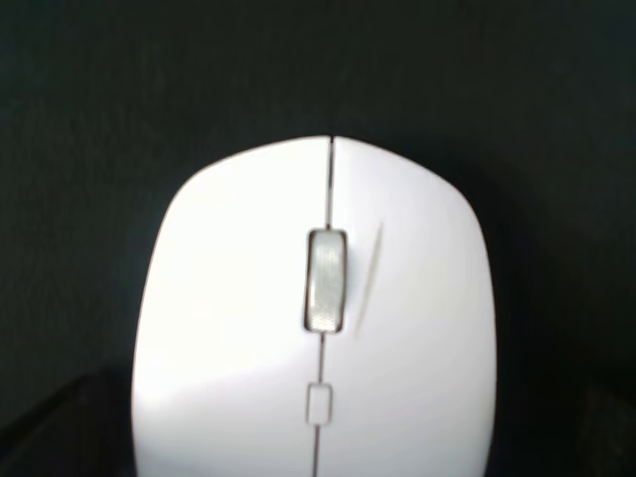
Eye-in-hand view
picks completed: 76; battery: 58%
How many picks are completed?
76 picks have been completed.
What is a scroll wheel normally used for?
It is used to scroll up and down through pages or documents on a computer.
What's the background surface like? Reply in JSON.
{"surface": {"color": "black", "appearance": "dark and plain"}}
how far pixel x=443, y=121 from the mouse at x=316, y=318
The distance is about 56 mm.
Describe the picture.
A white computer mouse with a grey scroll wheel is seen from above against a dark surface.
